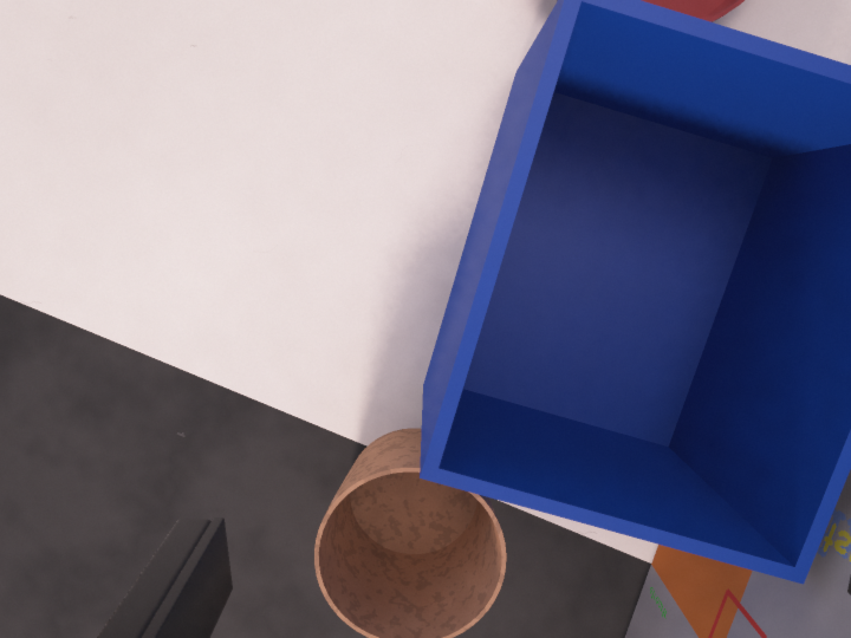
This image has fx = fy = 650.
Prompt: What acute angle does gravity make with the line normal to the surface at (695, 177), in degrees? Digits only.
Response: 0

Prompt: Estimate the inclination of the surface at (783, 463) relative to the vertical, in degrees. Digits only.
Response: 0

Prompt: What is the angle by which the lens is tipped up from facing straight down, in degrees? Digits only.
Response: 9

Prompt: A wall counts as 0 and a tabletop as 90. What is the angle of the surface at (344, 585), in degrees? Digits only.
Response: 4

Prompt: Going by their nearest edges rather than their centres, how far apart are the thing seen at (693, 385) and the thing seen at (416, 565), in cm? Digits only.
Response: 1

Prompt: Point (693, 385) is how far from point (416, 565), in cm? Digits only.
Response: 10

